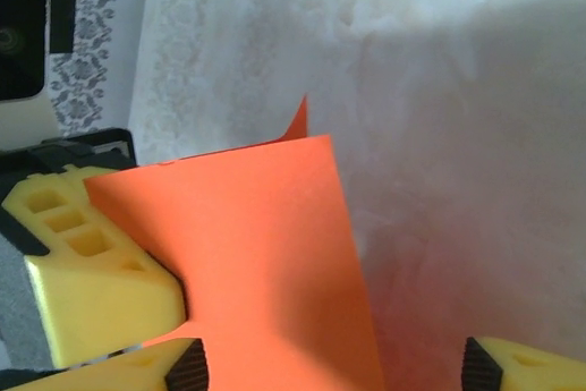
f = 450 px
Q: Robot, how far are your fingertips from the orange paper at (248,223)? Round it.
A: 0.03 meters
